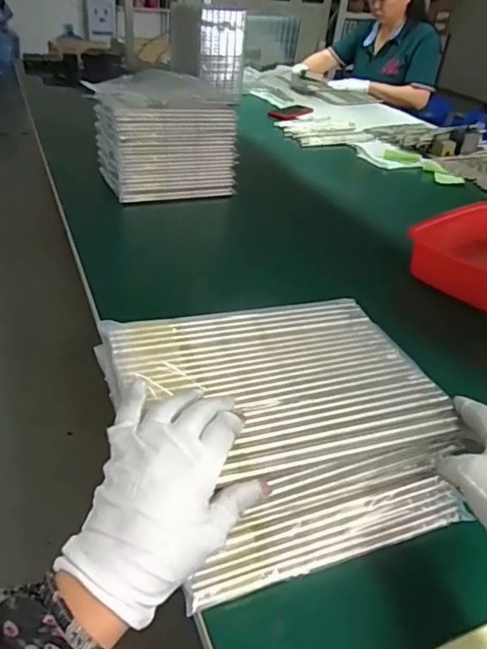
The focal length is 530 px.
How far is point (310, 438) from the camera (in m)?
0.389
